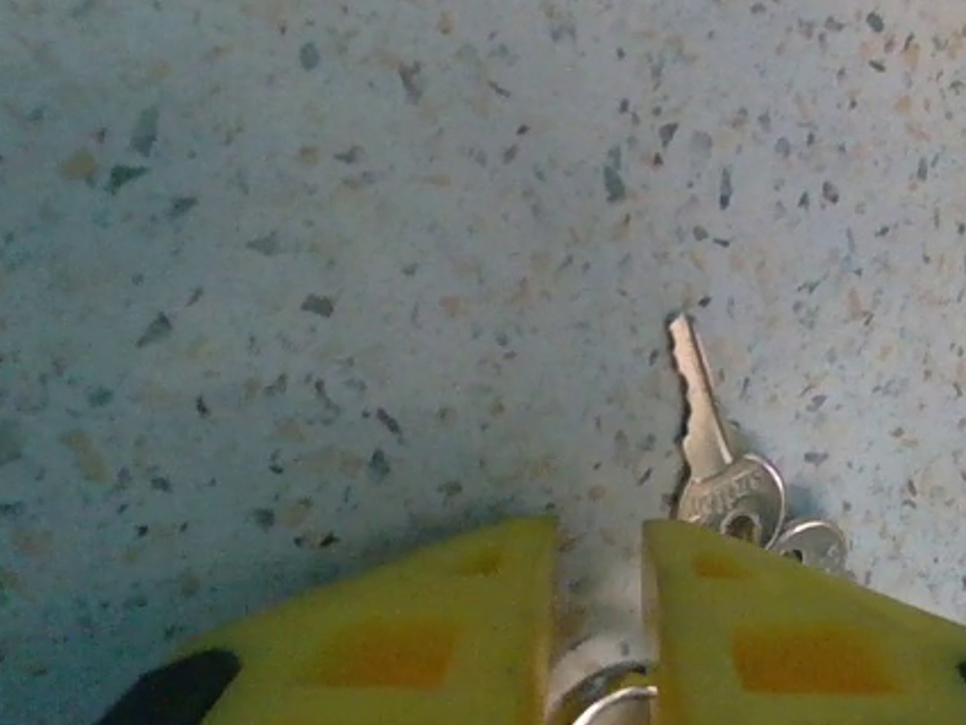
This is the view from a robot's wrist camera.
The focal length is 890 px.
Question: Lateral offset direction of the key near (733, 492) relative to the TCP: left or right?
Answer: right

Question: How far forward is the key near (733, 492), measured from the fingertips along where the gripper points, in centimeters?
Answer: 1.5 centimeters

